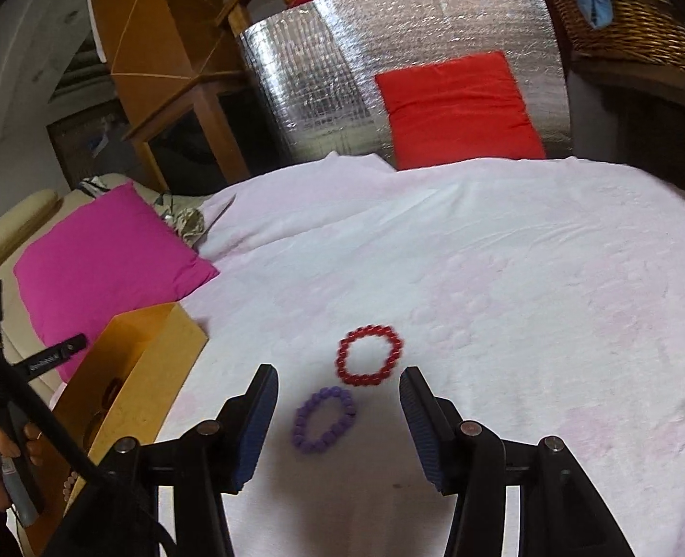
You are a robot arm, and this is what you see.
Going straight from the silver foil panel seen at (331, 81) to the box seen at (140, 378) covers 94.0 centimetres.
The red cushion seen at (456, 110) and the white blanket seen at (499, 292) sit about 61.3 centimetres from each other.
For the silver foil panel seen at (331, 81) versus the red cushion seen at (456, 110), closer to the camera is the red cushion.
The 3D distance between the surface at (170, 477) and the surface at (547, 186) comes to 54.3 centimetres.
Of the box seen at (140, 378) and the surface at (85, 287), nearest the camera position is the box seen at (140, 378).
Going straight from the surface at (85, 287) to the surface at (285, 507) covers 49.7 centimetres.
